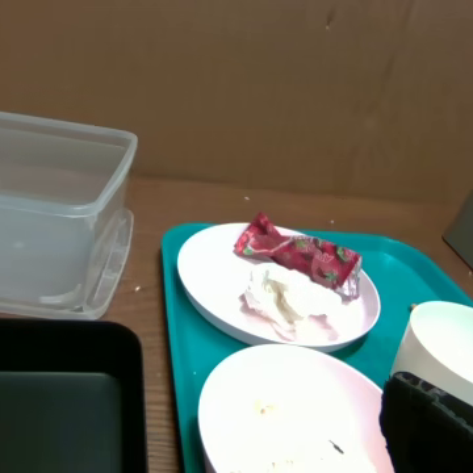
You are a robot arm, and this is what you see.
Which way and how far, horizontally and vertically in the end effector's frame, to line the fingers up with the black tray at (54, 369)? left: 0.086 metres, down: 0.140 metres
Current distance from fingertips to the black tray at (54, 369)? 0.225 metres
